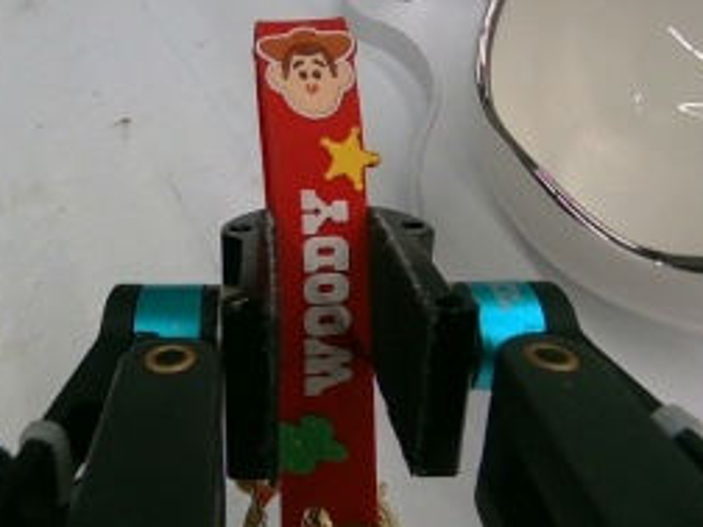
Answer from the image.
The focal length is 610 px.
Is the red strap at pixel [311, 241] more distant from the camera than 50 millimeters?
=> Yes
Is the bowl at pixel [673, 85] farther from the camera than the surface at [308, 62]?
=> Yes
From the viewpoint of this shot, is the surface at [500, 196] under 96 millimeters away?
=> No
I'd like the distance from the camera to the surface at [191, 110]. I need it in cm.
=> Close to 26.6 centimeters.
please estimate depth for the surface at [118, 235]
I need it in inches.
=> It's roughly 9.2 inches from the lens.
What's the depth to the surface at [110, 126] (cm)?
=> Close to 26.3 centimeters.
